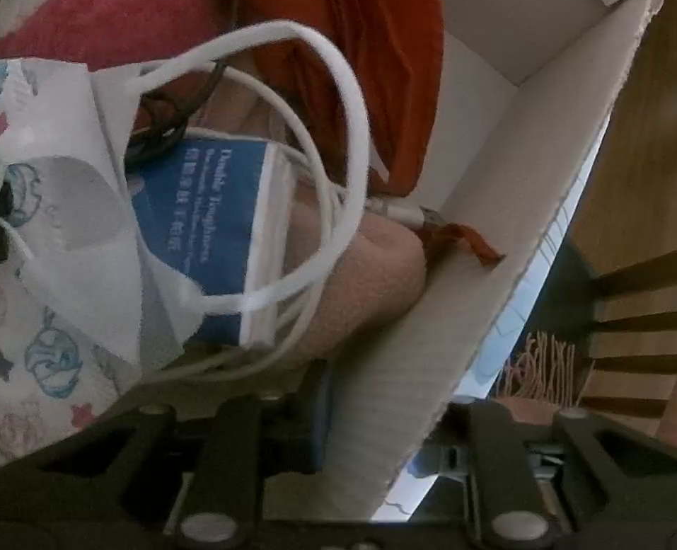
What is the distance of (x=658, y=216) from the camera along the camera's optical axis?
3.940 feet

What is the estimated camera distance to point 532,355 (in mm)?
553

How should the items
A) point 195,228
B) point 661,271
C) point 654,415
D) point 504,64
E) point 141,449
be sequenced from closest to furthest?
point 141,449, point 195,228, point 504,64, point 654,415, point 661,271

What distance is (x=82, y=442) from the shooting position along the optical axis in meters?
0.071

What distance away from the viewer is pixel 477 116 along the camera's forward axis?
227 millimetres

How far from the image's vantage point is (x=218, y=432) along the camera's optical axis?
0.262 feet

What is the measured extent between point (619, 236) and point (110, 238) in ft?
4.181

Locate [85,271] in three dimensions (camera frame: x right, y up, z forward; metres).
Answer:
(-0.055, 0.000, 0.103)

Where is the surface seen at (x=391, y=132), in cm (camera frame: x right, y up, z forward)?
(1.9, 5.3, 18.9)

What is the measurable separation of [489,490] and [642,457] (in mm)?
27

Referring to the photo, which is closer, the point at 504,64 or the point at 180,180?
the point at 180,180

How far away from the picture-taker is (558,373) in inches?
22.10

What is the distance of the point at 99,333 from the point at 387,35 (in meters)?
0.128

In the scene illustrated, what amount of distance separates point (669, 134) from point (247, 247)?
5.247ft

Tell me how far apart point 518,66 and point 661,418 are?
1.153 ft

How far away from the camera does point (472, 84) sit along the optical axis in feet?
0.748

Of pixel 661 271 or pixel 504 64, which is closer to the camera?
pixel 504 64

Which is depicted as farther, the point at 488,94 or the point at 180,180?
the point at 488,94

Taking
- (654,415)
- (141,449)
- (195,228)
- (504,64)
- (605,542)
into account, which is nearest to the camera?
(605,542)

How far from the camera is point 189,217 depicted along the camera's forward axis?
4.74 inches

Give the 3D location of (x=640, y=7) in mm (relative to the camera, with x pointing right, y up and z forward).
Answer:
(104, 93, 141)

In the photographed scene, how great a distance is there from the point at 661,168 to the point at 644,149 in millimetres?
80

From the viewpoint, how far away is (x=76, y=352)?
110mm
